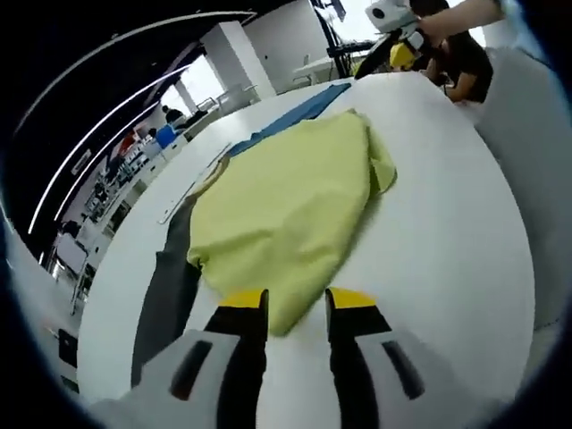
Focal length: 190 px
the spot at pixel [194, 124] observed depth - 217.0 cm
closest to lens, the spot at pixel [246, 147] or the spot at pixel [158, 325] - The spot at pixel [158, 325]
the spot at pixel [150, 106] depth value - 431.5 cm
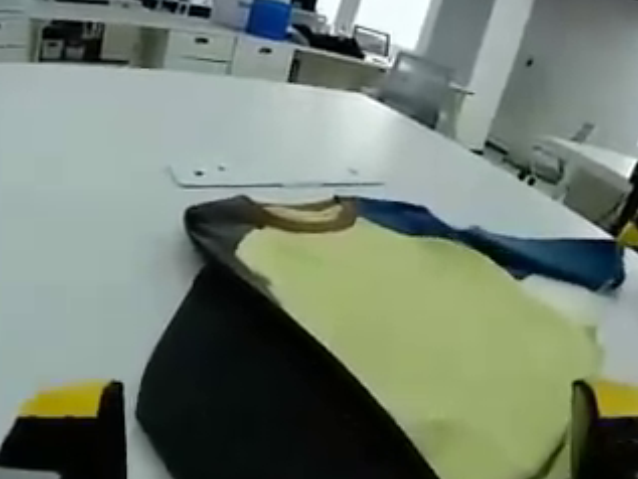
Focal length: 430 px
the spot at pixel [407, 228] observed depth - 46.0 cm
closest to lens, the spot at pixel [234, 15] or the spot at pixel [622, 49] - The spot at pixel [234, 15]
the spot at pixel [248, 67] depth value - 230.8 cm
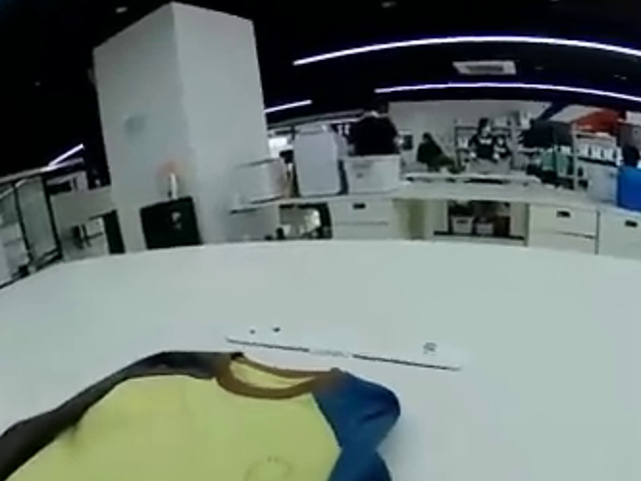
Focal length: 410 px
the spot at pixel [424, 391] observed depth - 34.4 cm
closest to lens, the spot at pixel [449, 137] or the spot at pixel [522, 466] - The spot at pixel [522, 466]
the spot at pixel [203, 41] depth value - 285.5 cm
